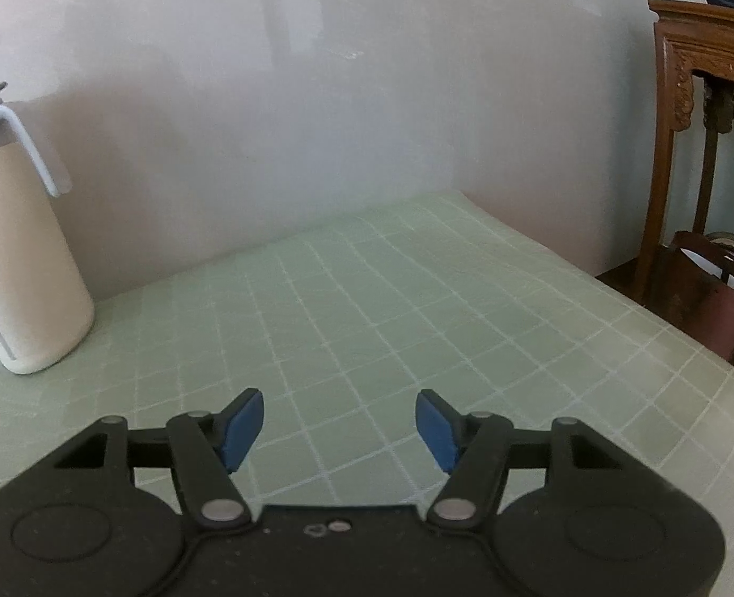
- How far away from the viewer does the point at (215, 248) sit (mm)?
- 438 mm
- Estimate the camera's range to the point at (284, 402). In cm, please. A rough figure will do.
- 24 cm
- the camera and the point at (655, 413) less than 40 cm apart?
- yes
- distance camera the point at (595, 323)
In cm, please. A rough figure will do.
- 26 cm
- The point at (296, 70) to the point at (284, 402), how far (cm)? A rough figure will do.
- 35 cm
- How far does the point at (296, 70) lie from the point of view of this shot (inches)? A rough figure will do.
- 15 in
